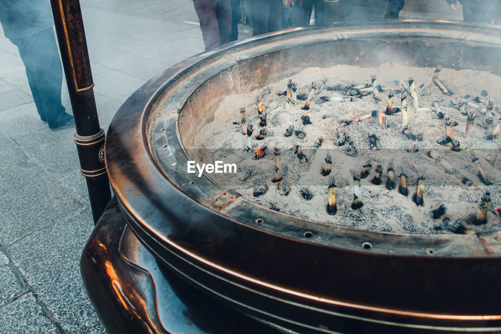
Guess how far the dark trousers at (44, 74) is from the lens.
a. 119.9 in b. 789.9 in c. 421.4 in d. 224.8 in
a
